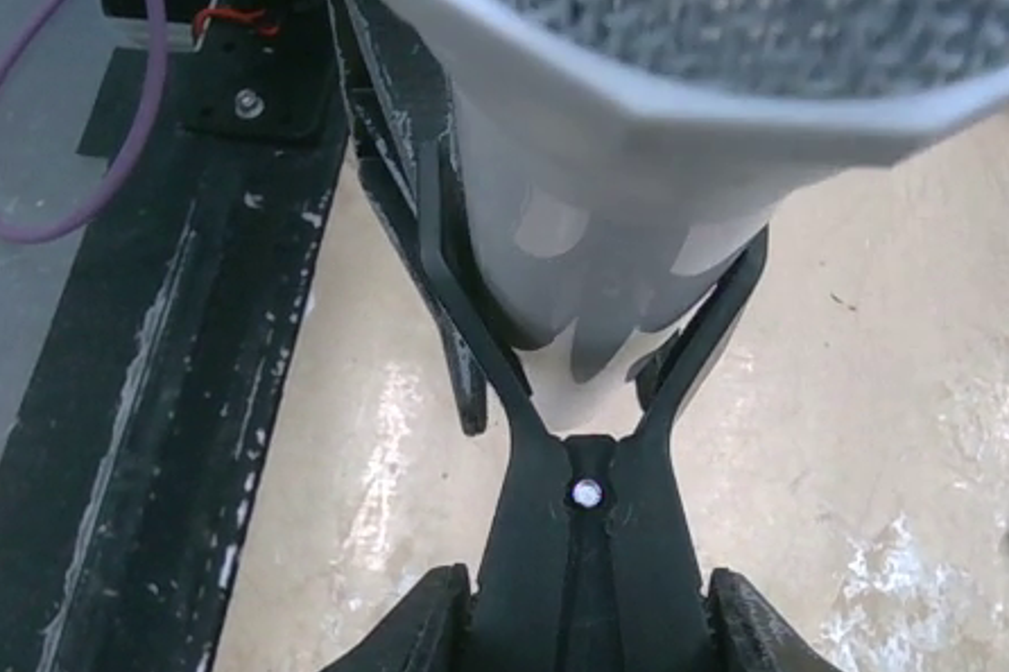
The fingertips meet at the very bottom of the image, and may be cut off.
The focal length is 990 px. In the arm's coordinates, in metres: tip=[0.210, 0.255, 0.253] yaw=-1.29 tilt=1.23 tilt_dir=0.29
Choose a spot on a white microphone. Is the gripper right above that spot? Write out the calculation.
White microphone: pixel (761, 100)
Where the gripper would land: (589, 648)
Gap right in the picture ≈ 0.014 m
Gap up in the picture ≈ 0.005 m
Picture right, in the arm's axes = (cos(yaw), sin(yaw)) = (cos(-1.29), sin(-1.29)) = (0.277, -0.961)
Picture up, in the arm's axes = (-sin(yaw), cos(yaw)) = (0.961, 0.277)
Move = gap right × picture right + gap up × picture up = 0.014 × (0.277, -0.961) + 0.005 × (0.961, 0.277) = (0.009, -0.012) m
Goal = tip + move = (0.210, 0.255) + (0.009, -0.012) = (0.219, 0.243) m
Length of the move = √(0.009² + (-0.012)²) = 0.015 m
Lined up (within 0.02 m)? 0.015 < 0.02, so yes
